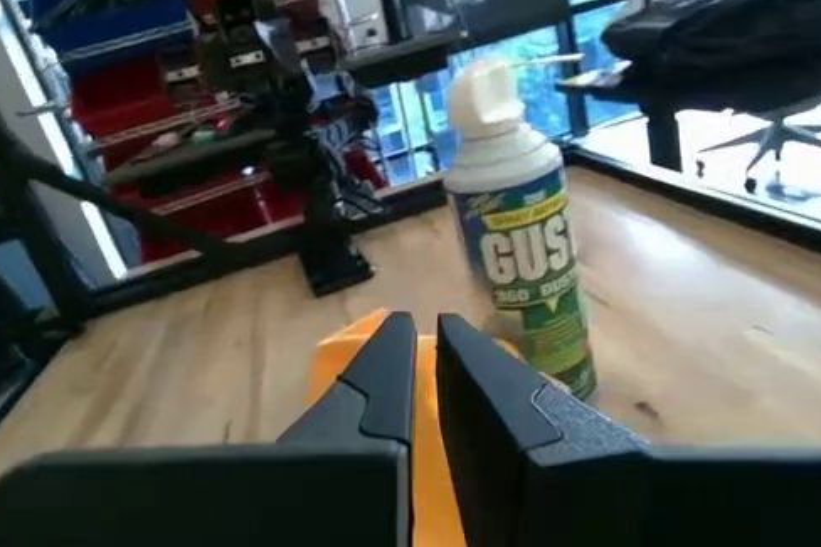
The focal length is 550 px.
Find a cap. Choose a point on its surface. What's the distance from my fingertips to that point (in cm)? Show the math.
Where the fingertips would meet: pixel (439, 338), depth ~ 10.9 cm
Cap: pixel (487, 108), depth ~ 28.2 cm
Ahead = object depth - fingertip depth = 28.2 - 10.9 = 17.3 cm
Right of the fingertips ~ 4.2 cm
Down from the fingertips ~ -8.9 cm
Total distance = sqrt(ahead**2 + right**2 + down**2) = sqrt(17.3**2 + 4.2**2 + (-8.9)**2) = 19.9 cm
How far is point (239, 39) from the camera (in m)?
0.549
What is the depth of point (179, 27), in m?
2.421
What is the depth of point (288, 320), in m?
0.565
